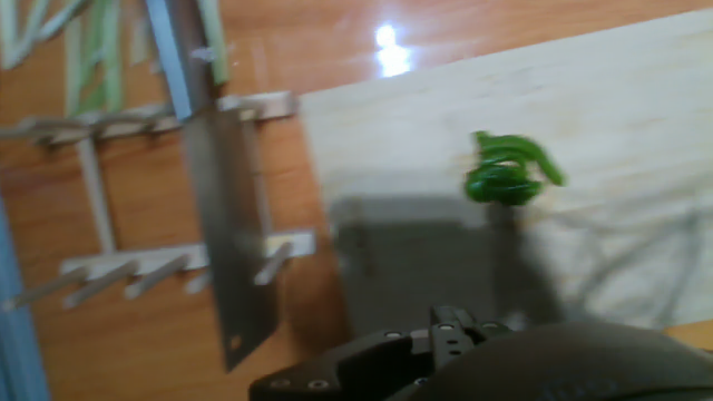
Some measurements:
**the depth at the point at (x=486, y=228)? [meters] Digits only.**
0.407

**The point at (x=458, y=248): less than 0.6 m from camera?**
Yes.

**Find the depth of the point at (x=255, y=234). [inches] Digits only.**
15.5

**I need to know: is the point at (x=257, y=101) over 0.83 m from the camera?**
No.

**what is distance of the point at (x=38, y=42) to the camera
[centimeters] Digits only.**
40.7

